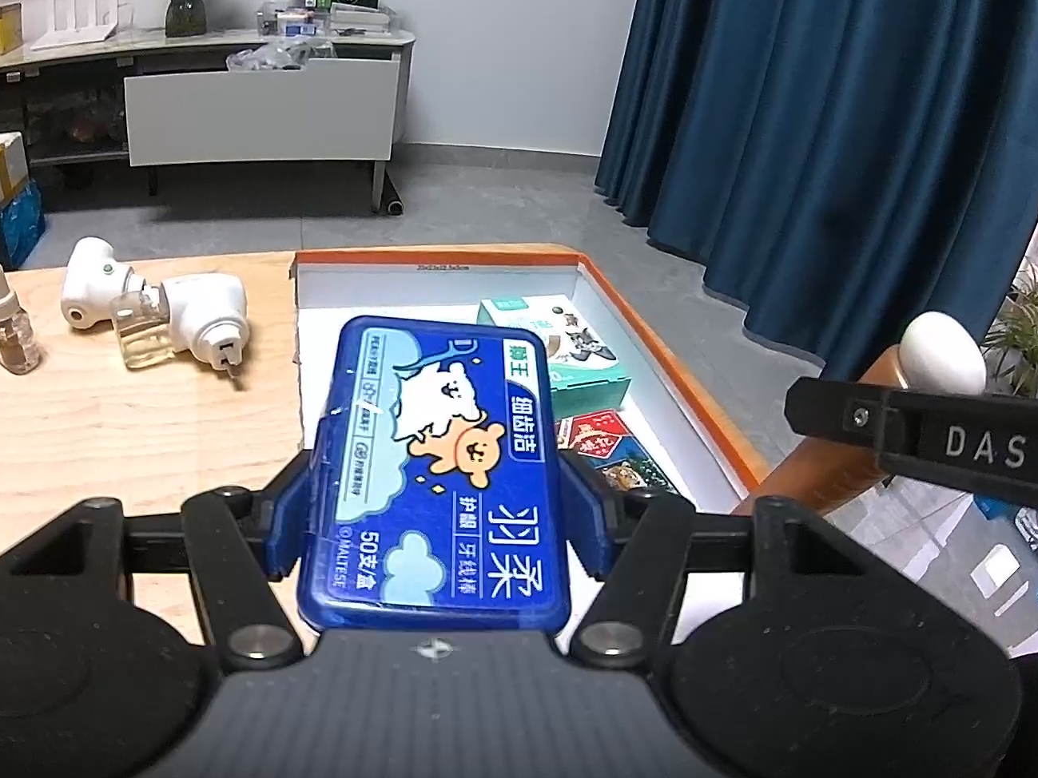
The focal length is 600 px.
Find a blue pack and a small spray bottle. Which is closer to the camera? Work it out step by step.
Blue pack: pixel (433, 526), depth ≈ 12.1 cm
Small spray bottle: pixel (7, 324), depth ≈ 32.4 cm
Compare the depths: 12.1 < 32.4
Closer to the camera: blue pack
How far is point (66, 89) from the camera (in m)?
1.143
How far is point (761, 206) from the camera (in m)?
1.211
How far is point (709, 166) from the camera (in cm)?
137.9
